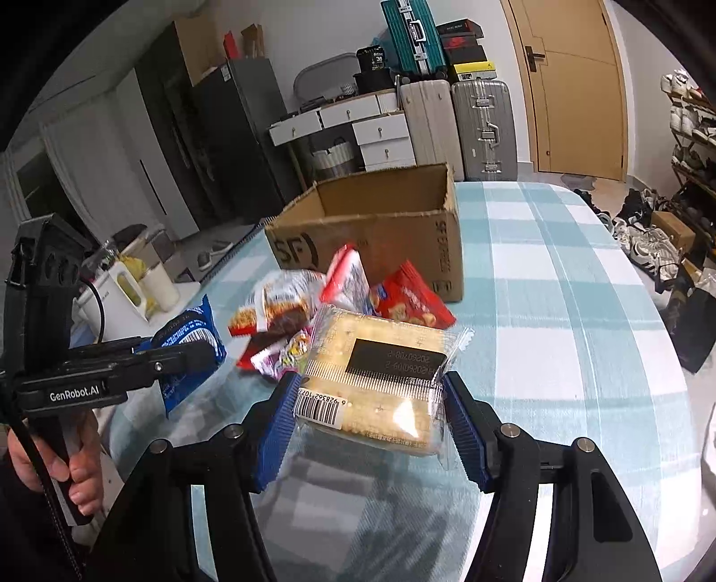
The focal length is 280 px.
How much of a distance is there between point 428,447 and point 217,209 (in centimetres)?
313.1

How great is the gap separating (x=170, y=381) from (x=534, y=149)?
8.688 feet

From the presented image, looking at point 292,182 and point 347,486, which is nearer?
point 347,486

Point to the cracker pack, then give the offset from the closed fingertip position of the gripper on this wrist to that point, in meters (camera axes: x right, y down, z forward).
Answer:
(380, 381), offset (0.003, -0.006, -0.014)

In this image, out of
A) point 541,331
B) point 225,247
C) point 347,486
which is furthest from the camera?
point 225,247

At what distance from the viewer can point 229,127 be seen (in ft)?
5.599

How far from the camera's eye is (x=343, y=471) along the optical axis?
0.192m

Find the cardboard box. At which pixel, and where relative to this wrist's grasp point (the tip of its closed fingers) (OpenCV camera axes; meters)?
[380,233], offset (0.008, -0.113, 0.137)

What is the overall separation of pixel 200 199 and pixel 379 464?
128.57 inches

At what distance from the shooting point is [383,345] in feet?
0.416

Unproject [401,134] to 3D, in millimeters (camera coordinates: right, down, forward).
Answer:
(220, -1270, 1693)

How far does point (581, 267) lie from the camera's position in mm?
285

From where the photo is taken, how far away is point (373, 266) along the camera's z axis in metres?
0.298

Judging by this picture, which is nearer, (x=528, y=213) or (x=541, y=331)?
(x=541, y=331)

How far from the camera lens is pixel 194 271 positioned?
2010 mm

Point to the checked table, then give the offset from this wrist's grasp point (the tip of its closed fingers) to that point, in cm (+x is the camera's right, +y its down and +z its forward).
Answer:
(559, 312), offset (20.3, -3.3, 11.8)

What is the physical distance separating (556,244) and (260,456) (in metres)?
0.430

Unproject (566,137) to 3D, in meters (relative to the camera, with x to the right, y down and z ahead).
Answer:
(1.654, -1.460, 1.528)

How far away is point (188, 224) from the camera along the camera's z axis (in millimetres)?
2777

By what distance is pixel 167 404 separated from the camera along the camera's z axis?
19.8 centimetres
